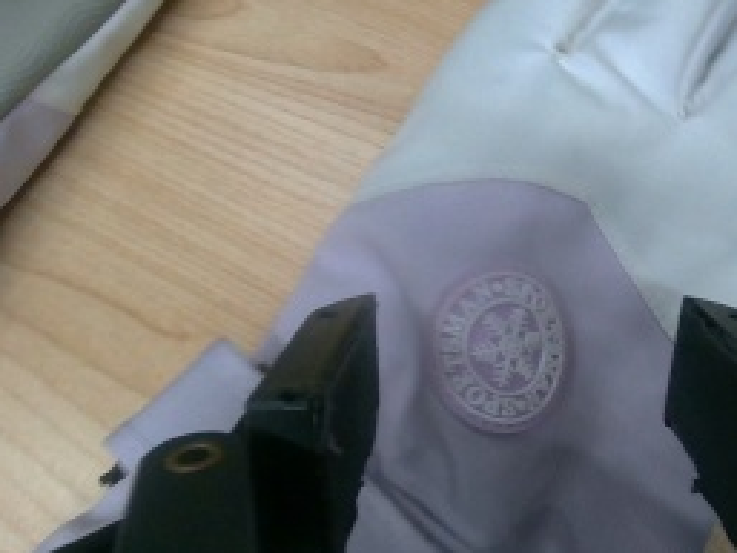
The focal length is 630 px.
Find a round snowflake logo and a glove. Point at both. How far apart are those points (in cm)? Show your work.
Round snowflake logo: at (500, 330), depth ≈ 11.0 cm
Glove: at (626, 167), depth ≈ 12.1 cm
Gap in the image plane ≈ 4.0 cm
Depth gap = 12.1 − 11.0 = 1.1 cm
Distance = √(gap in the image plane² + depth gap²) = √(4.0² + 1.1²) = 4.1 cm
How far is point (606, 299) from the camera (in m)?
0.117
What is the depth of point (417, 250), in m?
0.115
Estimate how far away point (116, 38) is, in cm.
17.2
